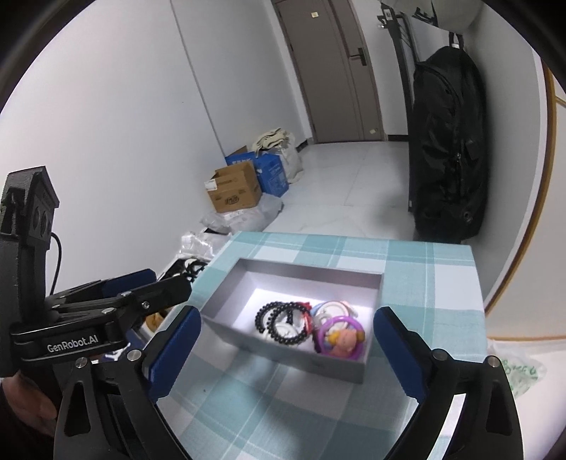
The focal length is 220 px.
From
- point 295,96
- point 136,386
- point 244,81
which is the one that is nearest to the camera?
point 136,386

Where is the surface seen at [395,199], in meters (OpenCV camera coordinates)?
(0.623, -0.271, 1.142)

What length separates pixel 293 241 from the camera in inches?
15.11

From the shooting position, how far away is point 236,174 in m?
1.10

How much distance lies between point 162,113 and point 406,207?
1.42 metres

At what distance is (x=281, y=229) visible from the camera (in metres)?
1.19

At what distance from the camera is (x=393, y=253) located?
0.974ft

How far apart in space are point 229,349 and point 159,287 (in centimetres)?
16.2

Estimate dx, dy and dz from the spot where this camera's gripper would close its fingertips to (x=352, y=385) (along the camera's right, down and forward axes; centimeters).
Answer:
(6.2, 10.0, 4.7)

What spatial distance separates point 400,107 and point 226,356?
2.46 m

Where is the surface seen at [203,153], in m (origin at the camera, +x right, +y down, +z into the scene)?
(-0.514, -0.561, 1.173)

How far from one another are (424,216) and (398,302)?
293mm

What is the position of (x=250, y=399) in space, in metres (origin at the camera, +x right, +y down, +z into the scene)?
(-0.039, 0.163, 0.187)

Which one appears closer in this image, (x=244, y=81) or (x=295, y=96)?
(x=244, y=81)

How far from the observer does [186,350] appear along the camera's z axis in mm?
82

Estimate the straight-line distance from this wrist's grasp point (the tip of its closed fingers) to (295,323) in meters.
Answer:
0.13

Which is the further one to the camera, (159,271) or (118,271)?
(159,271)

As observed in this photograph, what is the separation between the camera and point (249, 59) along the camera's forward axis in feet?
4.38

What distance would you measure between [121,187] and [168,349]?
1.06 m

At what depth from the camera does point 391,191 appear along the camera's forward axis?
1.21m

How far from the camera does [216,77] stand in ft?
3.64

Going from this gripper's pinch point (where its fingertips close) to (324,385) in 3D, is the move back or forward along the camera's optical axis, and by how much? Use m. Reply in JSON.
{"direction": "forward", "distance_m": 0.054}

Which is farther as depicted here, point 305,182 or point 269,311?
point 305,182

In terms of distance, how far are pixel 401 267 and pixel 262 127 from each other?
176.6 cm

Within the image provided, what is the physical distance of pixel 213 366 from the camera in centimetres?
22.7

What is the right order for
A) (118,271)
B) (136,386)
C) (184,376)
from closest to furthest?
(136,386), (184,376), (118,271)

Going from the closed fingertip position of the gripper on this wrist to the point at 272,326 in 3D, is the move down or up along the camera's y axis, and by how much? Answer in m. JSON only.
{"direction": "down", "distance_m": 0.056}
